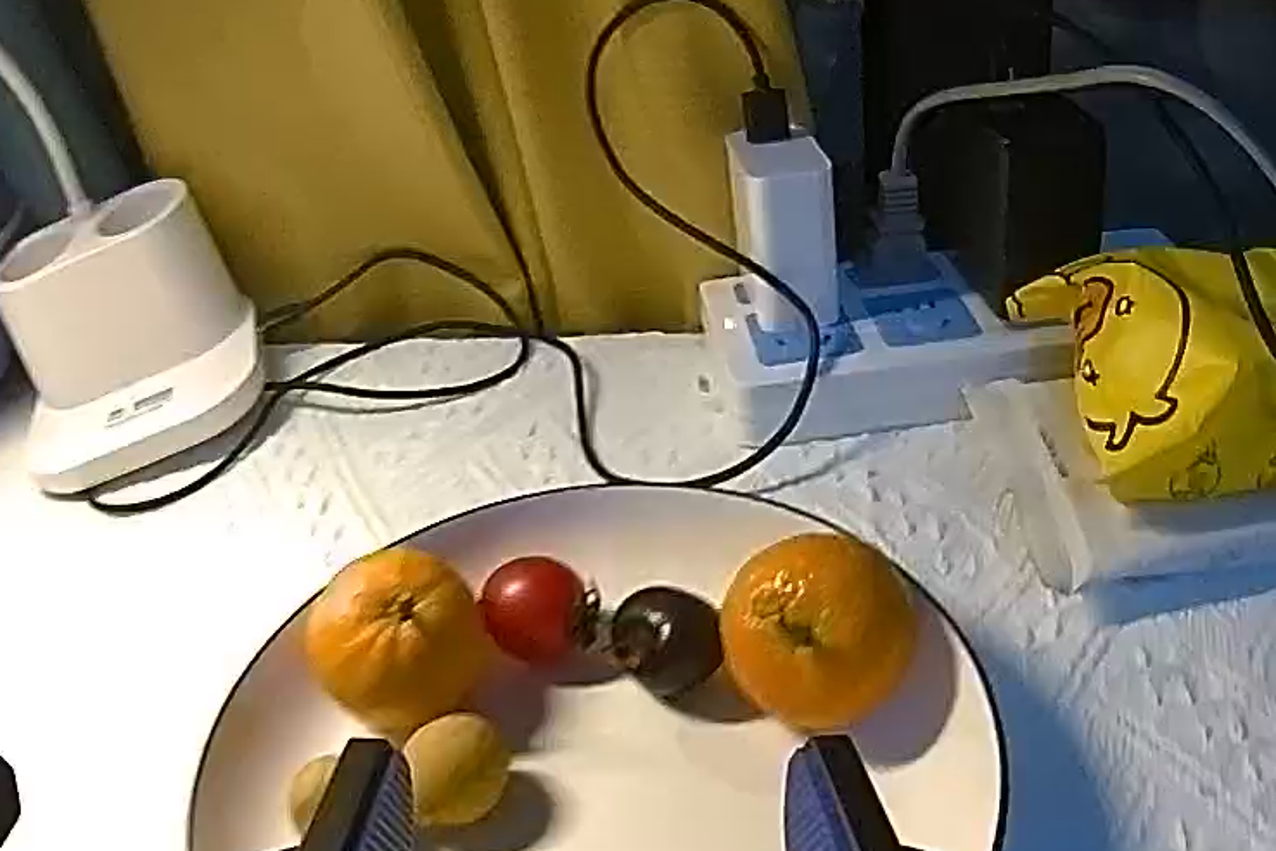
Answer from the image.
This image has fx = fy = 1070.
The segment joining the cherry tomato at 540,606 and the yellow bag at 1183,403 has a length of 18 centimetres.
The cherry tomato at 540,606 has a width of 3 centimetres.
Between the power strip at 905,348 and the cherry tomato at 540,606, the one that comes first in depth is the cherry tomato.
The z-distance from the camera to the yellow bag at 1183,403 is 25 centimetres.
